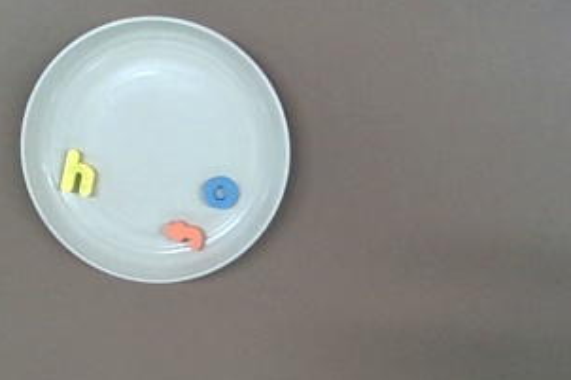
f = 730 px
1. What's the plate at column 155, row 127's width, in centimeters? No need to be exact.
About 20 centimeters
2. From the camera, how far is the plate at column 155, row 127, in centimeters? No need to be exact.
About 56 centimeters
